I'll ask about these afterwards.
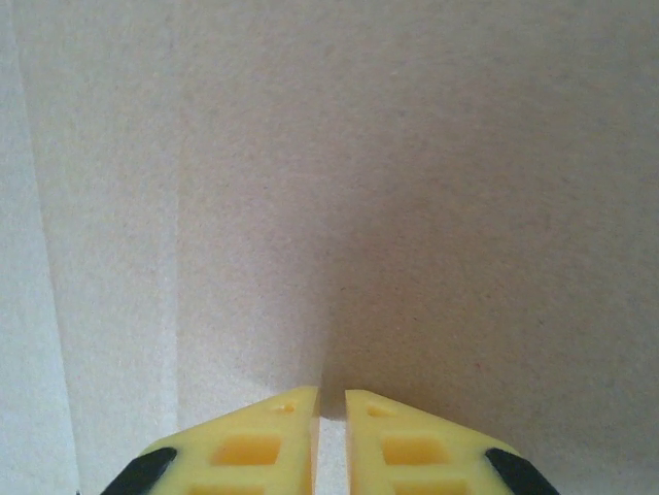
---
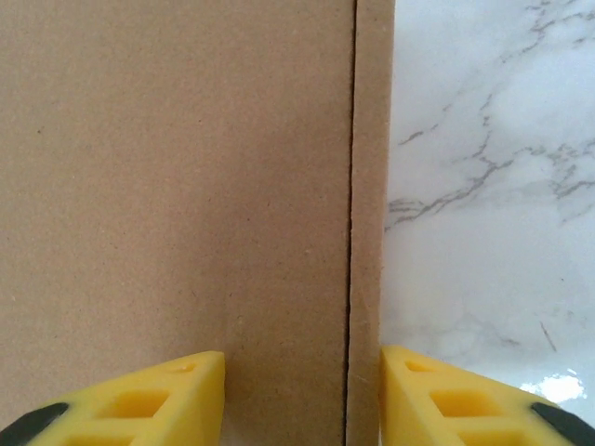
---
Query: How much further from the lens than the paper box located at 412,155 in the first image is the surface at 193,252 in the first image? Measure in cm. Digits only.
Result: 2.6
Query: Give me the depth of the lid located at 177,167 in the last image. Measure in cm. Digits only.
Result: 9.3
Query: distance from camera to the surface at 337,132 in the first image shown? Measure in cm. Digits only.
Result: 7.7
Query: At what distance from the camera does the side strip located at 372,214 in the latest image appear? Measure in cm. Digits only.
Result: 8.0
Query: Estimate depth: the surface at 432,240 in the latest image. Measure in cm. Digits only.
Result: 12.7
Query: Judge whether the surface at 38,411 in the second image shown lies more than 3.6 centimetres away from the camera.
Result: Yes.
